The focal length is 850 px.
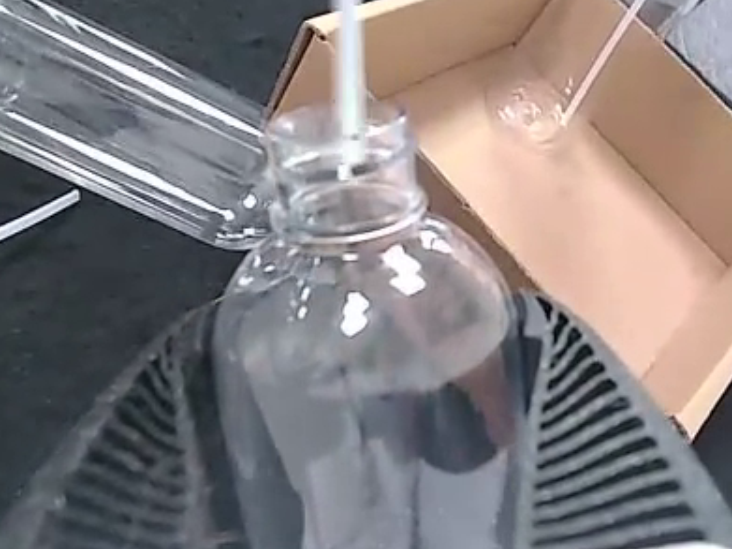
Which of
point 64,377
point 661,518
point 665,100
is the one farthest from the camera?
point 665,100

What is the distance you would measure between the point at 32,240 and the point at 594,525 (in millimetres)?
182

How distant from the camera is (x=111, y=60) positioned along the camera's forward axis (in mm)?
234

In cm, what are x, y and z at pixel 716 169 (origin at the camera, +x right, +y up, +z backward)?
(14.2, 4.2, -33.8)

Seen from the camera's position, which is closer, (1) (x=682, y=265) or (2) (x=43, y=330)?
(2) (x=43, y=330)

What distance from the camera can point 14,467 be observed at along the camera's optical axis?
0.653 ft

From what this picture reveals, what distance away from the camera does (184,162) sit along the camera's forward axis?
23.9cm

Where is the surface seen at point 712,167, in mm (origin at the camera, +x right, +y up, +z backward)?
(141, 43, -338)

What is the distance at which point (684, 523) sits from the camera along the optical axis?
0.087m

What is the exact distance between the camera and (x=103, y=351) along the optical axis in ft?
0.727

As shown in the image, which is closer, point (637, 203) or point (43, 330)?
point (43, 330)

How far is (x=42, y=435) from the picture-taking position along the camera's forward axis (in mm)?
205

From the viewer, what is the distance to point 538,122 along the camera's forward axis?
1.152 feet

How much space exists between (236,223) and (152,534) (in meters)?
0.157

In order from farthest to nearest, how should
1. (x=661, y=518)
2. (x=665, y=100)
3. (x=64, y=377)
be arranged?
(x=665, y=100) > (x=64, y=377) > (x=661, y=518)

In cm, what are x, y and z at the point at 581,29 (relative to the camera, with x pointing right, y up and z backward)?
(8.9, 10.1, -34.1)

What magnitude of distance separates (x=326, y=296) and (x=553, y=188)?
243mm

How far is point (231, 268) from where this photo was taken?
0.249m

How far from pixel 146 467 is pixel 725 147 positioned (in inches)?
11.57

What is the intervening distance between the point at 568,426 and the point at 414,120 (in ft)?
0.758

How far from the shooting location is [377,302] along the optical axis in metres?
0.106

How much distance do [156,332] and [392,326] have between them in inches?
5.41
